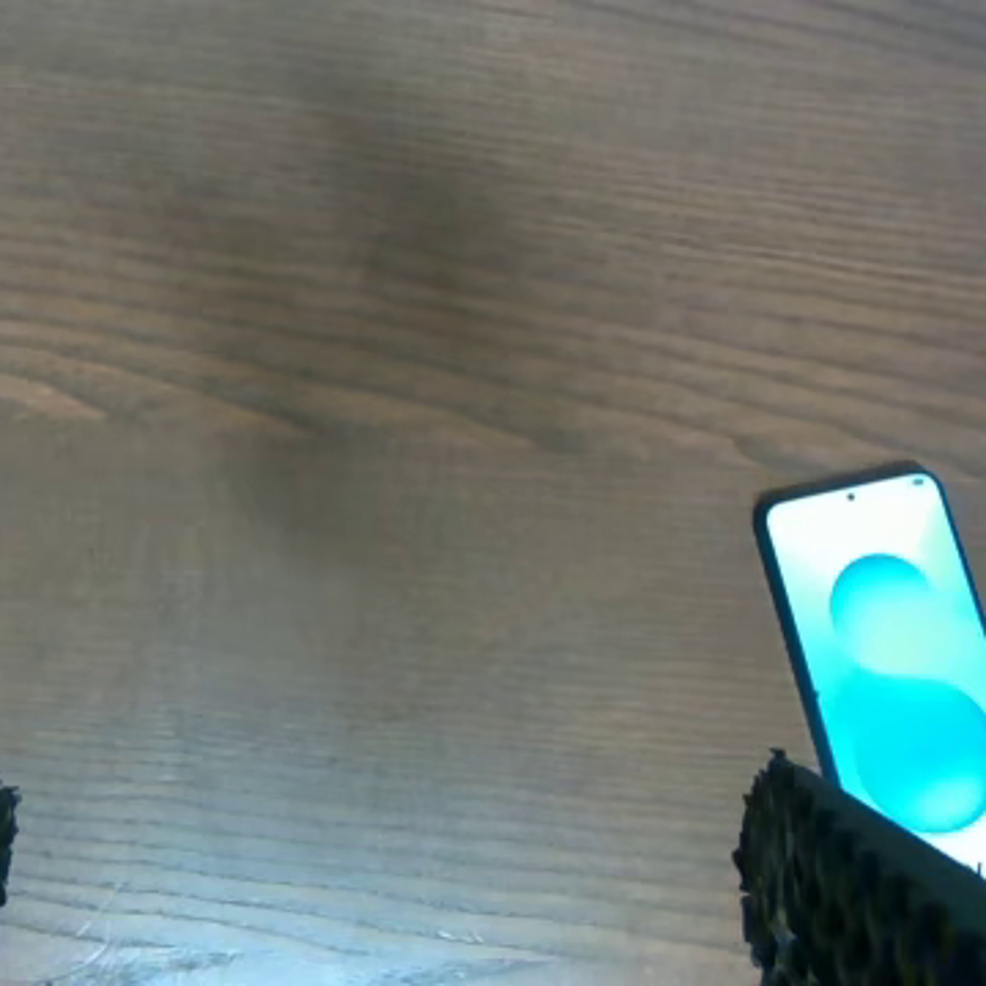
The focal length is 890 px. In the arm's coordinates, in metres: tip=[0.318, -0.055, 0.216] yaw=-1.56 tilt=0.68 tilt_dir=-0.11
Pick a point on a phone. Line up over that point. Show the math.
Phone: at (910, 713)
Going straight down, the gripper lands at: (315, 728)
Error right in the image ≈ 0.215 m
Error up in the image ≈ 0.006 m
Image right, in the arm's axes = (cos(yaw), sin(yaw)) = (cos(-1.56), sin(-1.56)) = (0.011, -1.000)
Image up, in the arm's axes = (-sin(yaw), cos(yaw)) = (1.000, 0.011)
Move = error right × image right + error up × image up = 0.215 × (0.011, -1.000) + 0.006 × (1.000, 0.011) = (0.008, -0.215) m
Target = tip + move = (0.318, -0.055) + (0.008, -0.215) = (0.326, -0.270) m
Length of the move = √(0.008² + (-0.215)²) = 0.215 m
Lined up before moving (within 0.02 m)? 0.215 ≥ 0.02, so no
